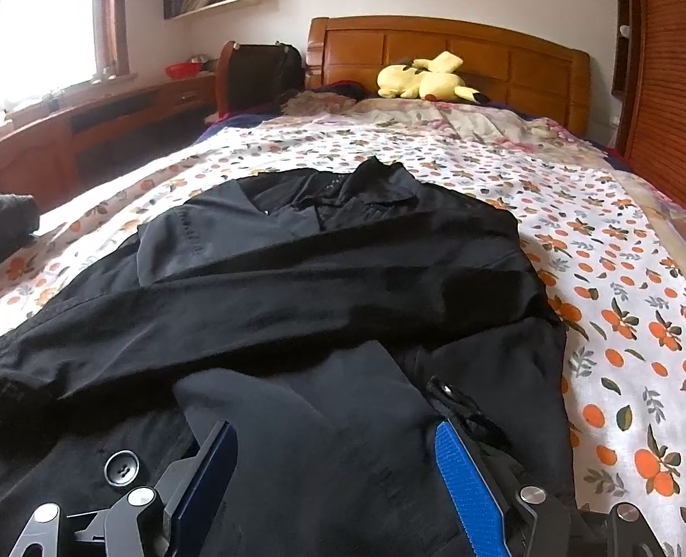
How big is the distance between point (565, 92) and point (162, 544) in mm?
1999

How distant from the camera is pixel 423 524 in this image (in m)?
0.103

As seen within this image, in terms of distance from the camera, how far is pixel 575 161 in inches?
36.85

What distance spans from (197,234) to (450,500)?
1.202 ft

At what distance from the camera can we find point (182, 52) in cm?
179.4

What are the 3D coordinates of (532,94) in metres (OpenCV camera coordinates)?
(0.917, -0.946, 1.399)

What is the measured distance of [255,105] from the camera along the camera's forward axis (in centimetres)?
136.7

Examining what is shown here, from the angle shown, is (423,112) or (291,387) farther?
(423,112)

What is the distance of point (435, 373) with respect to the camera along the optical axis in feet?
0.668

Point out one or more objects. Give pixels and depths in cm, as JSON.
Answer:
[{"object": "dark bag", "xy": [261, 72], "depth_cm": 131.2}, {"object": "desk", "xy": [108, 116], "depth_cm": 112.1}]

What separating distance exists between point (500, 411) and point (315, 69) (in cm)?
195.9

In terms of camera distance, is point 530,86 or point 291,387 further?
point 530,86

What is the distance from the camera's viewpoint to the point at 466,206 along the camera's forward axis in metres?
0.425

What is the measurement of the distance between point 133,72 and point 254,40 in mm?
737

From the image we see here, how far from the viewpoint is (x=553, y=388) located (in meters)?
0.194

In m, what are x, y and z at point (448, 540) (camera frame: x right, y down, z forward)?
(0.038, 0.090, 0.095)

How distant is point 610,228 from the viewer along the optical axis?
1.496ft

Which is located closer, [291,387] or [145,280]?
[291,387]
